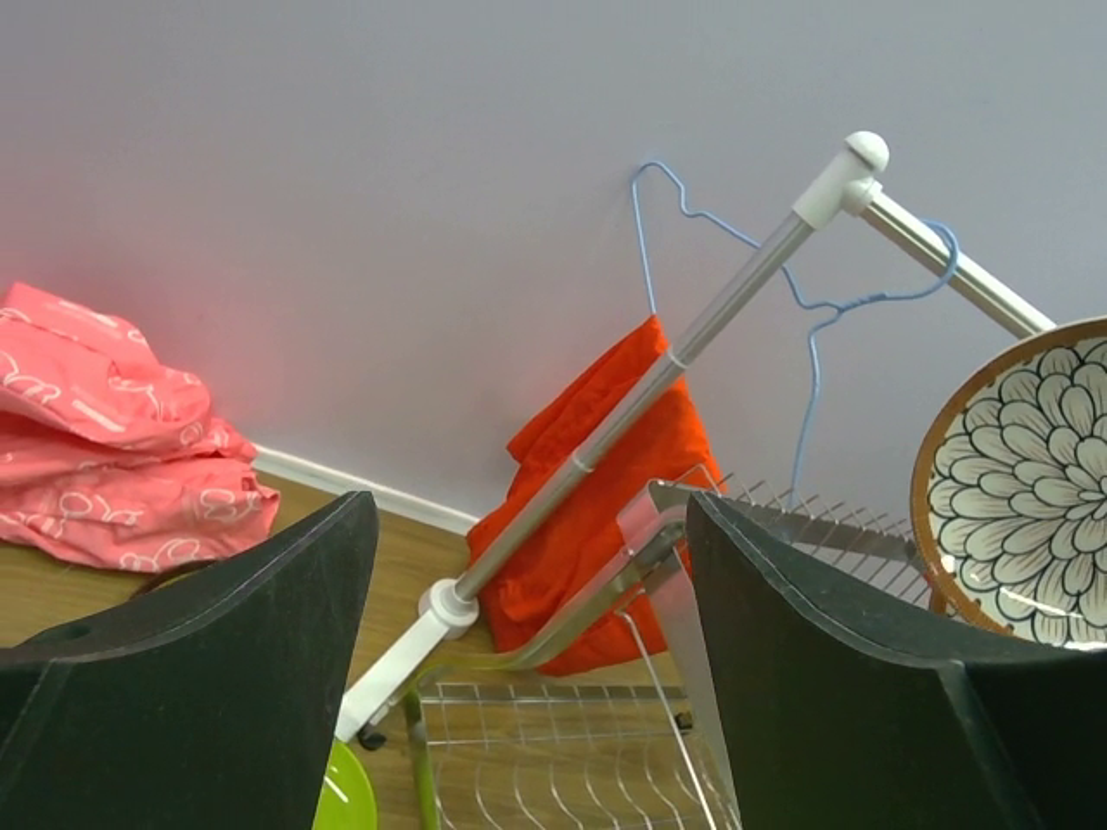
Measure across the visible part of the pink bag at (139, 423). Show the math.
True size ≈ 20.1 cm
Opposite edges: (139, 331), (139, 569)
Apparent size = 569 - 331 = 238 px
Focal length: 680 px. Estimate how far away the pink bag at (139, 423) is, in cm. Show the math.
Depth = focal length × true size / apparent size = 680 × 20.1 / 238 = 57.4 cm
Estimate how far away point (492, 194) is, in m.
0.60
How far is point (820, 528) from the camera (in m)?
0.49
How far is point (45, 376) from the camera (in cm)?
49.7
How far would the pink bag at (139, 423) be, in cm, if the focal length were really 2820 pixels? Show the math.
Depth = focal length × true size / apparent size = 2820 × 20.1 / 238 = 238.2 cm
